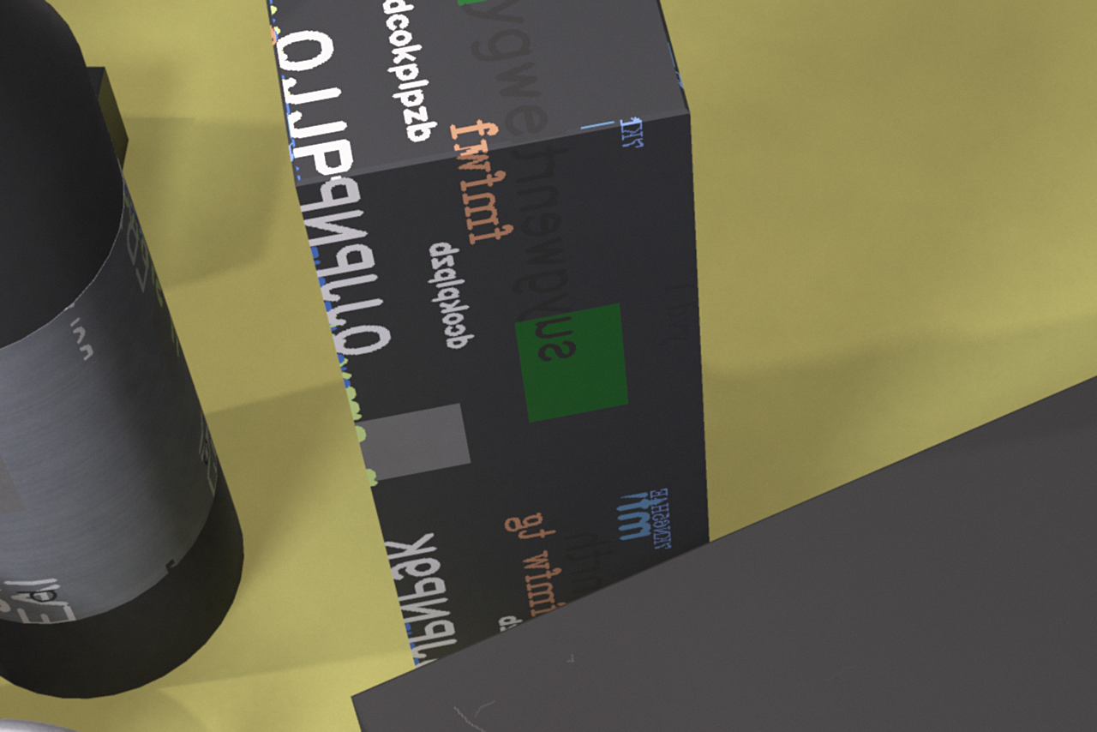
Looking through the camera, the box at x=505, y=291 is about 21 inches away.
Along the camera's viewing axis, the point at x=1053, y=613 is 22 inches out.
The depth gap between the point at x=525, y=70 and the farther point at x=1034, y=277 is 8 inches.
